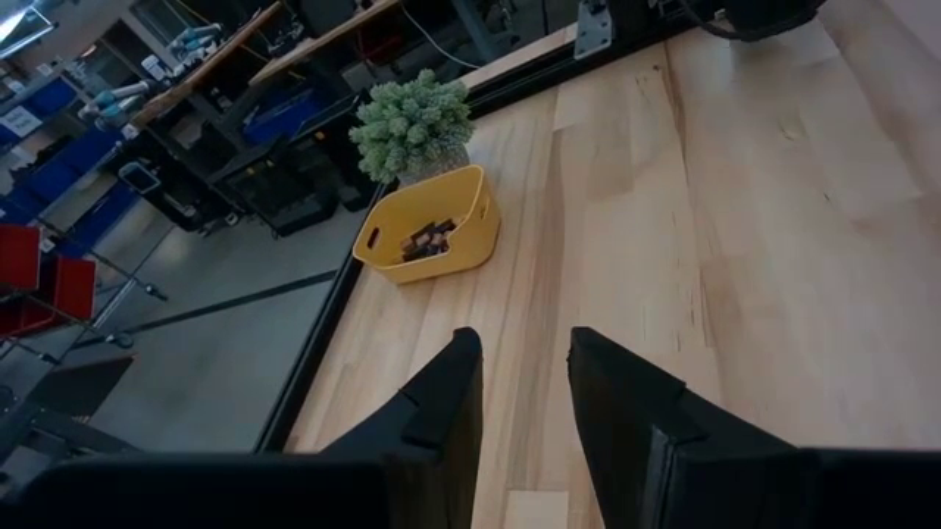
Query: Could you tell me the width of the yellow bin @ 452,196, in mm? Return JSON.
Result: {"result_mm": 165}
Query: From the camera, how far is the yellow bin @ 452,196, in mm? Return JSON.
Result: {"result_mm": 527}
